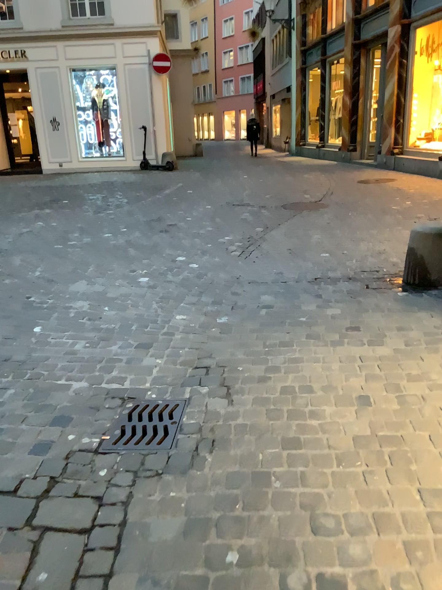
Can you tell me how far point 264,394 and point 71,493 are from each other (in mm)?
976

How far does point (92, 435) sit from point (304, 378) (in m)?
1.05

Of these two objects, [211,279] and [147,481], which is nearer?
[147,481]

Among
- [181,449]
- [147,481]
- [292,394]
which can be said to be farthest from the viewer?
[292,394]

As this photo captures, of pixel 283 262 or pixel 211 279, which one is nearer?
pixel 211 279

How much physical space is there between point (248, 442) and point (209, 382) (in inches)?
22.3

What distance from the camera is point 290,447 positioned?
1.95 meters

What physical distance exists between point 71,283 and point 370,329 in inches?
99.0

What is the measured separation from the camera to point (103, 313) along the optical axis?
11.4 ft

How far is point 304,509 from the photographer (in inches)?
64.1

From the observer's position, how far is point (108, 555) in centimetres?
153

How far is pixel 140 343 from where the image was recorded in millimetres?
2998

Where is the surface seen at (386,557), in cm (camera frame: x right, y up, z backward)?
(49, -79, -143)

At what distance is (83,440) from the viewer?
2.11 metres

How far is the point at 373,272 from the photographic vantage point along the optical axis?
4.00 meters

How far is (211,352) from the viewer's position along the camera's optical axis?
2.84 m

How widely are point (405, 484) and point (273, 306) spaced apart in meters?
1.86

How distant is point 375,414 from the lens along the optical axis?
2102 mm

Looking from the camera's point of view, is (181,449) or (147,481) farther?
(181,449)

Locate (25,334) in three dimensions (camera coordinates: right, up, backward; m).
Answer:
(-1.26, -0.30, -3.16)

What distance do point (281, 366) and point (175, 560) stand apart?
1270mm

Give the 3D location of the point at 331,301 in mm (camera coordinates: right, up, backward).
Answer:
(782, -94, -3422)

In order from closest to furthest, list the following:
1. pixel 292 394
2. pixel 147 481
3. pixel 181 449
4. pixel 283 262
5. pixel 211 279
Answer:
pixel 147 481
pixel 181 449
pixel 292 394
pixel 211 279
pixel 283 262
